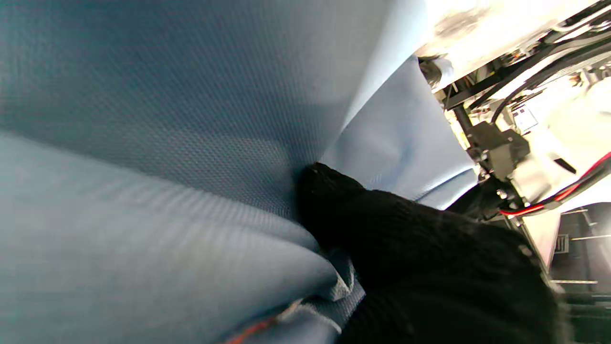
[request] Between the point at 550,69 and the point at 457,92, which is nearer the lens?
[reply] The point at 550,69.
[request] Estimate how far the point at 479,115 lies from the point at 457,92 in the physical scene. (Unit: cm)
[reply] 9.8 centimeters.
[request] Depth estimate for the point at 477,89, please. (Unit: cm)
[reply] 78.7 centimeters.
